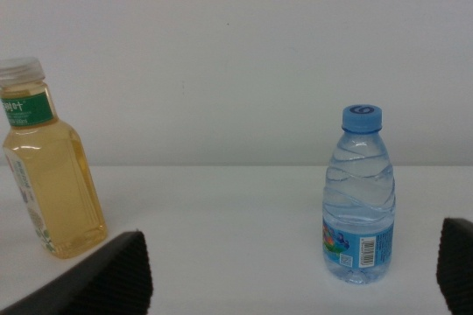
Question: What's the grasp width for the bottle near (359, 192)? A rough figure will do.
Answer: 61 millimetres.

Question: The bottle near (359, 192) length? A rough figure will do.
Answer: 163 millimetres.

